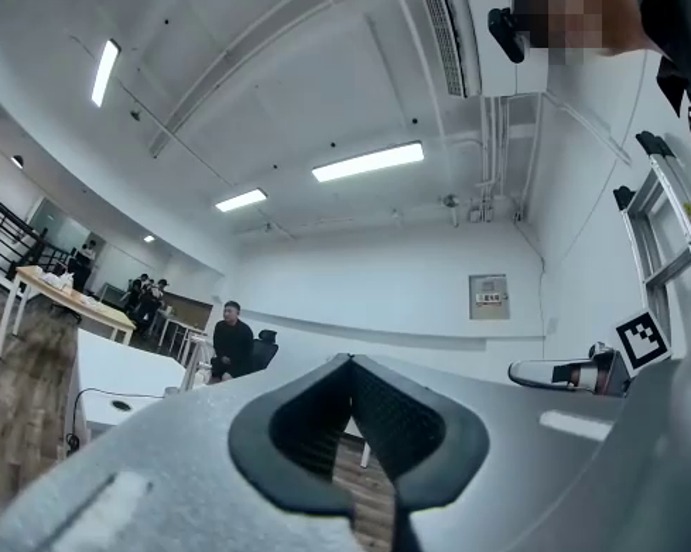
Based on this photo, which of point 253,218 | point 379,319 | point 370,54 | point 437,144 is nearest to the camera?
point 370,54

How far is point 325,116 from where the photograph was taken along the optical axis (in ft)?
6.687

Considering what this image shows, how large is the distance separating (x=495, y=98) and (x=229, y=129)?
3205 millimetres

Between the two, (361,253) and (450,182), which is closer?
(450,182)

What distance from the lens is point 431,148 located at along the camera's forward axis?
6.838ft

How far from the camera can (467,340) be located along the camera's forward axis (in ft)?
7.493

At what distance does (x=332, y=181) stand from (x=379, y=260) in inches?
53.82

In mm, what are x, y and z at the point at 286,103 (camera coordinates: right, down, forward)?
(-703, -1985, 1952)

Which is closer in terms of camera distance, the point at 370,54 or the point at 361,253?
the point at 370,54

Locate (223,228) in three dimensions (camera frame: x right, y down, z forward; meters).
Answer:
(-2.819, -1.061, 4.445)

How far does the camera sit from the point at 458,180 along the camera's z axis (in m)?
2.312

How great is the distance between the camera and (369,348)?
9.200 ft

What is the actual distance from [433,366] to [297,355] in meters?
1.982

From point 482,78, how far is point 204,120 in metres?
3.365

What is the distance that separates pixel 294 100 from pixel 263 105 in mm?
428

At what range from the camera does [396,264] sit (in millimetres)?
2976

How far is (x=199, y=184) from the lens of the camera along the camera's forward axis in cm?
352.7

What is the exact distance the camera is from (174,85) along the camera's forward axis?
175.3 centimetres

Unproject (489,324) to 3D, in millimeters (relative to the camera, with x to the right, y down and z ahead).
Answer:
(1640, 586, 2170)

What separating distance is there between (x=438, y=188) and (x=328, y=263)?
2.056 metres

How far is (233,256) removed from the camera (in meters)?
4.721

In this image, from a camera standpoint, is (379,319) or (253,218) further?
(253,218)

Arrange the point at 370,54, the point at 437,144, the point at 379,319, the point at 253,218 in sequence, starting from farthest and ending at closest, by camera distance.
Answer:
the point at 253,218
the point at 379,319
the point at 437,144
the point at 370,54
